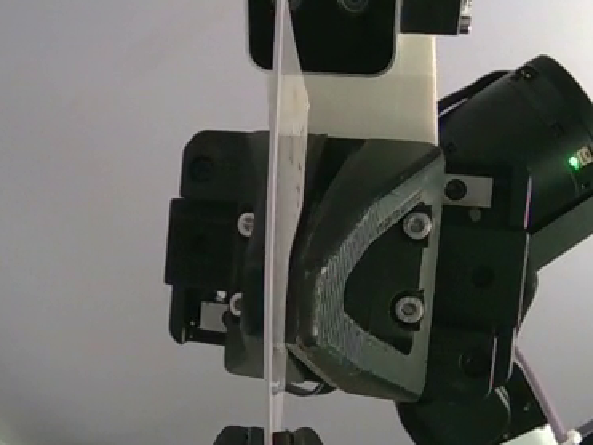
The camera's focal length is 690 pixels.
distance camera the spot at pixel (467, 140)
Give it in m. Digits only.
0.26
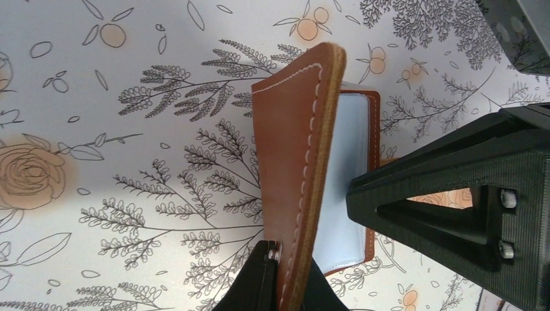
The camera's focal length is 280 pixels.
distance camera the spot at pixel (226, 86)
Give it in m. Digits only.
0.13
